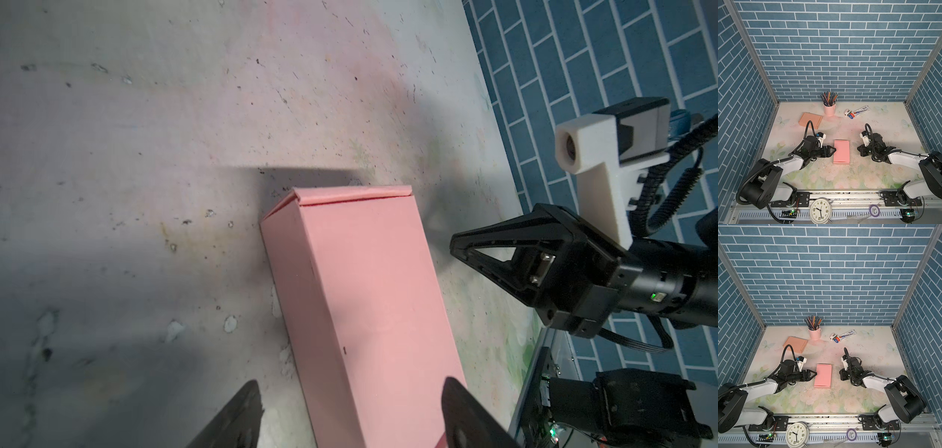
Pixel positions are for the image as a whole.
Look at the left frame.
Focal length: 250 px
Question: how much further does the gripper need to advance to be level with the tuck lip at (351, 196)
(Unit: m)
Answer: 0.075m.

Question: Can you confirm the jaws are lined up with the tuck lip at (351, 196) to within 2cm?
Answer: No

